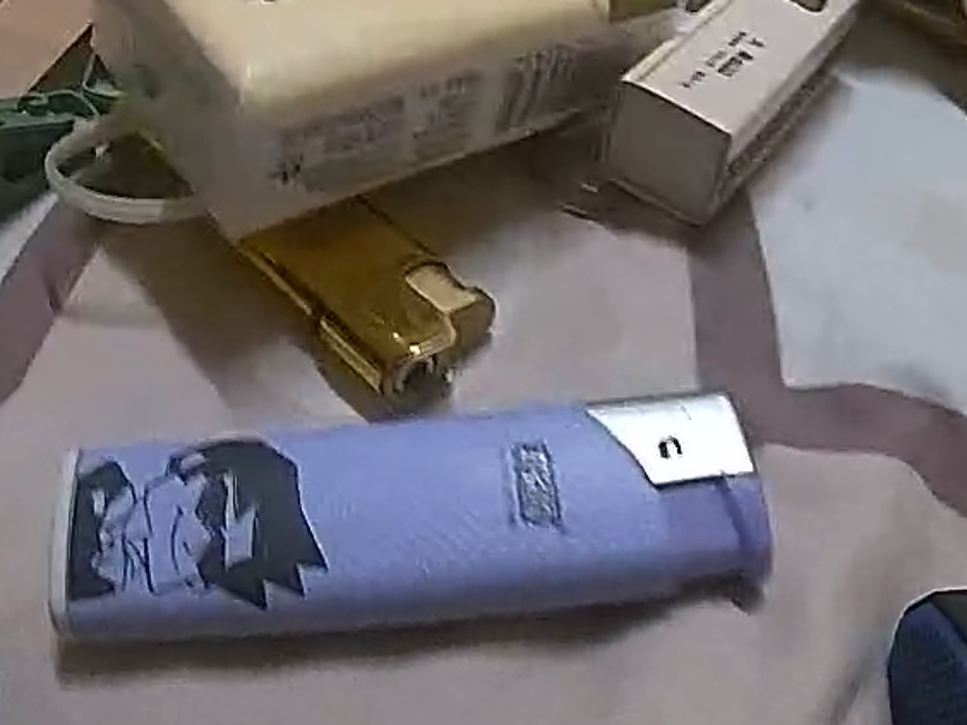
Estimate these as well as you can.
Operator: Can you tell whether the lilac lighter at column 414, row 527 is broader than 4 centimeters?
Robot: No.
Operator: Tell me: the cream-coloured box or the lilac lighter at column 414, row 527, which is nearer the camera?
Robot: lilac lighter
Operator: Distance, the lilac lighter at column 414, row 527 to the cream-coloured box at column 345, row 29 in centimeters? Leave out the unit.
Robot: 6.2
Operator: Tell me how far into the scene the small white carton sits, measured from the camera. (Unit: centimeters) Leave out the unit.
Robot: 14.9
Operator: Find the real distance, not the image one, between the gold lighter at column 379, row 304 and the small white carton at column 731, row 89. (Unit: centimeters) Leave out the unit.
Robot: 6.1
